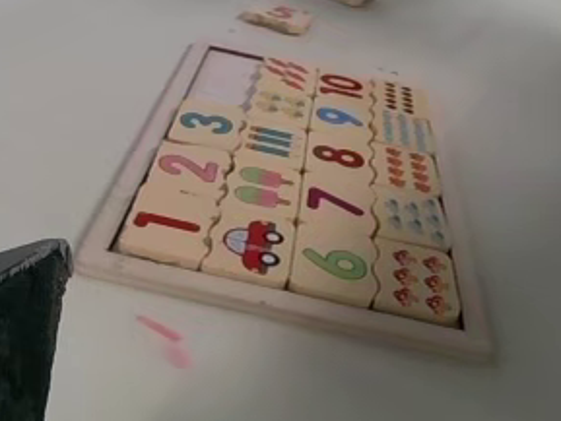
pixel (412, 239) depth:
27.6 cm
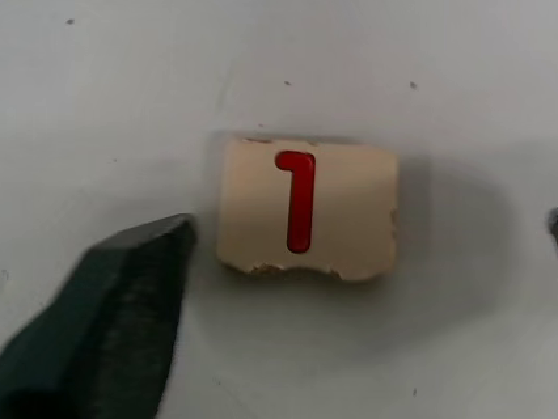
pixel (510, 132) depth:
11.3 cm
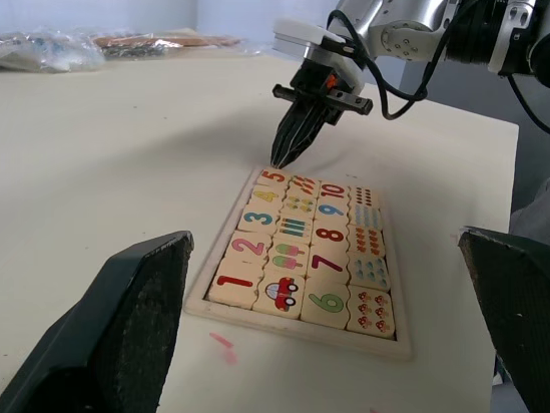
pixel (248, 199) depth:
32.9 cm
